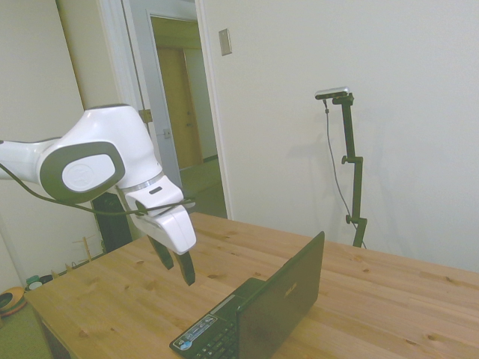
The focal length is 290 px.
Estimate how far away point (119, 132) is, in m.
0.462
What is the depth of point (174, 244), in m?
0.488
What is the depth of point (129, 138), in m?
0.472
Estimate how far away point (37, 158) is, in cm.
48.5
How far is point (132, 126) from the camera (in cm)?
47.6
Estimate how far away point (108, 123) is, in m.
0.455
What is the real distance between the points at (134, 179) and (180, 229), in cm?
11.4
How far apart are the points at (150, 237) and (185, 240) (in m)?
0.153
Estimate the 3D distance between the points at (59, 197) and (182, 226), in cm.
18.5
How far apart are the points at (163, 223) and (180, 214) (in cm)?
3.3
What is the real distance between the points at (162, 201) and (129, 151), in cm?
9.7
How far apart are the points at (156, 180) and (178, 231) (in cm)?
9.8
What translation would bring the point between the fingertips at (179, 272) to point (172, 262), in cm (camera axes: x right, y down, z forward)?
-2.2, -1.3, 3.2
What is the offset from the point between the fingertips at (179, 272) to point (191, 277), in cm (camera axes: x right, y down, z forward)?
3.3, -0.1, -3.6
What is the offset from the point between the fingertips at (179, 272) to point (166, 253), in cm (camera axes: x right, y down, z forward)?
-3.2, -3.4, 2.0
